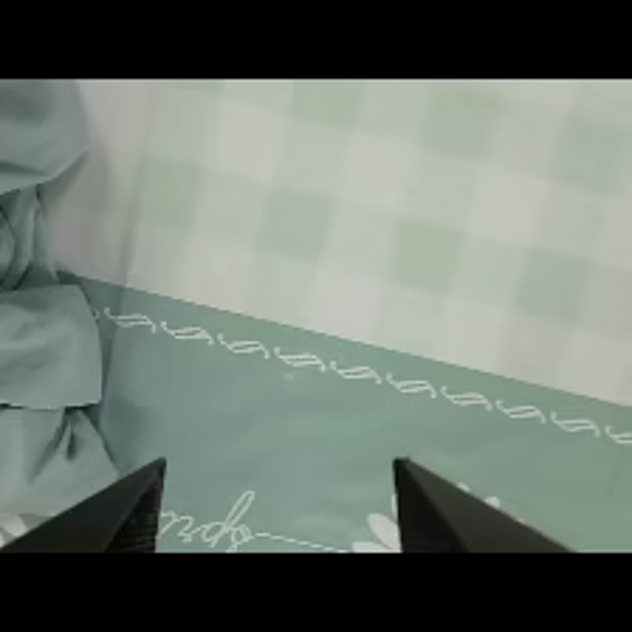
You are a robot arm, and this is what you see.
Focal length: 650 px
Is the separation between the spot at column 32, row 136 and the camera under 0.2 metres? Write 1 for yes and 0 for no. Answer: 0
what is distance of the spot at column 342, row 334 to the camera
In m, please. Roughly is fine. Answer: Close to 0.40 metres.
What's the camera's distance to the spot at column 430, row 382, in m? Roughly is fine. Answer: Looks like 0.40 metres.
